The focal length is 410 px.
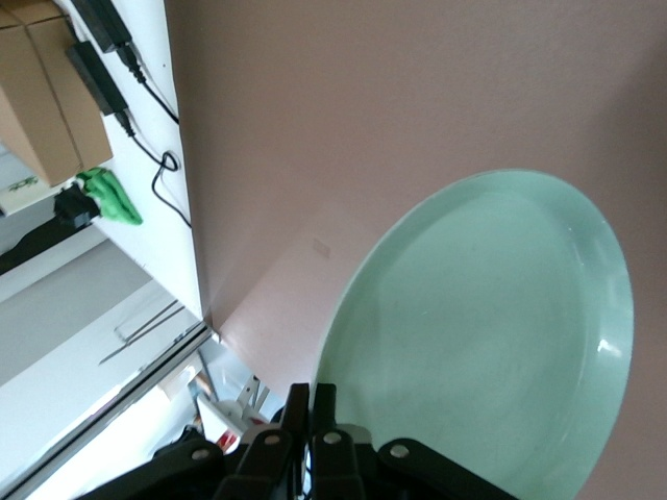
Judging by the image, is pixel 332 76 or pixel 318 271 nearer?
pixel 332 76

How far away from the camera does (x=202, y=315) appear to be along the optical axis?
107.7 centimetres

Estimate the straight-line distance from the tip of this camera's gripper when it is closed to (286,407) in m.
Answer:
0.026

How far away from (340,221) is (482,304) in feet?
1.107

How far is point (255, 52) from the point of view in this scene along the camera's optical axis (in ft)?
1.364

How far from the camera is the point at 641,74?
237mm

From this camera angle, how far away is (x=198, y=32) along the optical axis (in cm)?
45.2

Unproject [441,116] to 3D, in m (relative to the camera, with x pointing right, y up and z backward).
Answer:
(0.086, 0.114, -0.331)

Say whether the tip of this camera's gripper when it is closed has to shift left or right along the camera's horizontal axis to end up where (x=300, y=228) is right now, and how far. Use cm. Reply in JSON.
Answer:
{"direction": "left", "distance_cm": 3.9}

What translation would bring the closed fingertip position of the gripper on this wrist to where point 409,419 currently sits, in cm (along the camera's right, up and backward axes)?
(3.9, -0.4, 0.2)

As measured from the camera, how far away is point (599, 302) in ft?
0.595

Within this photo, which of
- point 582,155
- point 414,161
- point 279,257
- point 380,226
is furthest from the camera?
point 279,257

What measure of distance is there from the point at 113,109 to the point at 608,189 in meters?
0.696

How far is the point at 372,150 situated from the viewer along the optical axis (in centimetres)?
39.6

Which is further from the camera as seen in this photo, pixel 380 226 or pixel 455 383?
pixel 380 226

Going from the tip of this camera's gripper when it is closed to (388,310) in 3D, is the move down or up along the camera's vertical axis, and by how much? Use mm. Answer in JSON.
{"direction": "up", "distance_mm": 41}

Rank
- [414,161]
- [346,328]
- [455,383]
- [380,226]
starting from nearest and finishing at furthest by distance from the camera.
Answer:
[346,328] < [455,383] < [414,161] < [380,226]

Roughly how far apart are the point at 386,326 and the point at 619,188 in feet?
0.762

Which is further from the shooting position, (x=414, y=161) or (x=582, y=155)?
(x=414, y=161)

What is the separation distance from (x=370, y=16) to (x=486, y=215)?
0.792ft

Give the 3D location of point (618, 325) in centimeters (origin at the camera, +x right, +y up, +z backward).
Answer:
(12.8, -3.2, -18.2)

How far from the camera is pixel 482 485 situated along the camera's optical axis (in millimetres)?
95

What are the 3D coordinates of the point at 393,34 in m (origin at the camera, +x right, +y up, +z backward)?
(0.044, 0.173, -0.315)

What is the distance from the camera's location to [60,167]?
0.749 m

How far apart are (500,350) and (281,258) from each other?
489mm

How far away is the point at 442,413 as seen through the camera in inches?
6.57

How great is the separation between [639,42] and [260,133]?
37.2 cm
